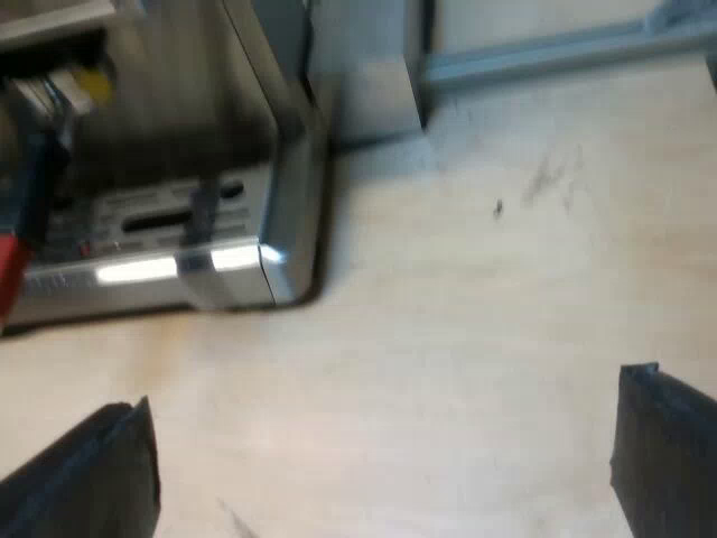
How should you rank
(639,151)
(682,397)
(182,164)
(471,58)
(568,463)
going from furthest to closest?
(471,58)
(182,164)
(639,151)
(568,463)
(682,397)

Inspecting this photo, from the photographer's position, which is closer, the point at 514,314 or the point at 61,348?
the point at 514,314

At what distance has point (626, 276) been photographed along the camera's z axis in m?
0.433

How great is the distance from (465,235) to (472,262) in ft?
0.085

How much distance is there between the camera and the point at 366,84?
0.527 metres

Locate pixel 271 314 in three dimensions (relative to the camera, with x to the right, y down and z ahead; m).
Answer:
(-0.070, 0.024, 0.488)

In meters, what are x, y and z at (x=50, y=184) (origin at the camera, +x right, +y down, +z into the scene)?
(-0.182, -0.055, 0.394)

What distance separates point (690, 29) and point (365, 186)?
274mm

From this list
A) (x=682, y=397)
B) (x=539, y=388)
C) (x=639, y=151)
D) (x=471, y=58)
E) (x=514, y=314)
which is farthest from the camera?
(x=471, y=58)

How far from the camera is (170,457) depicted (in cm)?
43.8

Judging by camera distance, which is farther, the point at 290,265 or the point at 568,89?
the point at 568,89

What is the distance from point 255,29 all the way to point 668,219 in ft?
0.983

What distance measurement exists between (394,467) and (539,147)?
269 mm

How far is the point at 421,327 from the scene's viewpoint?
0.449m

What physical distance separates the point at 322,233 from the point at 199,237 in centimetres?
9.7

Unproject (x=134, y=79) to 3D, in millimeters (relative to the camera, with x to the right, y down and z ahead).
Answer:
(-168, -145, 493)

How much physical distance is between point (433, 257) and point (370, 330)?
0.071 metres

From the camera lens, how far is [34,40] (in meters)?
0.336

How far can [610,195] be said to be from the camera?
476mm

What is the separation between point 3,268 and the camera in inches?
13.82

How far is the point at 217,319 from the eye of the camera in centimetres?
49.8

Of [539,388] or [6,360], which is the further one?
[6,360]

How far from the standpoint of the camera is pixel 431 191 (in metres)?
0.522
